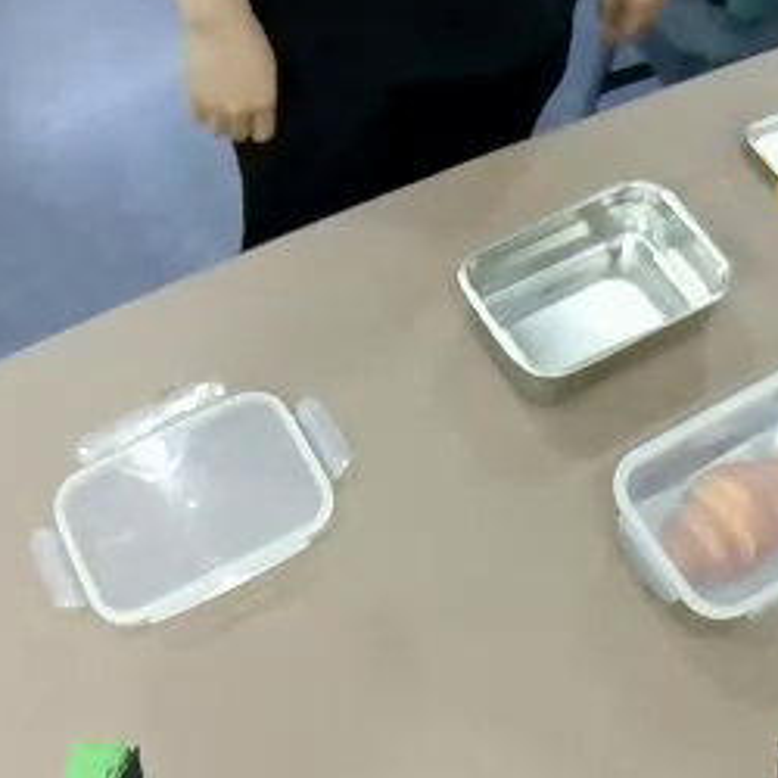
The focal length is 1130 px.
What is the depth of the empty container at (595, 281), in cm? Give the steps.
True size ≈ 12.0 cm
Opposite edges: (561, 208), (630, 347)
Size in pixels = √((630 − 561)² + (347 − 208)²) = 155 px
Distance from the camera = focal length × true size ÷ size in pixels = 1130 × 12.0 ÷ 155 = 87.5 cm
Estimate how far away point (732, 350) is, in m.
0.856
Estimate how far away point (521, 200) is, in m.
0.923
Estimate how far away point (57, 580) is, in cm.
76.0
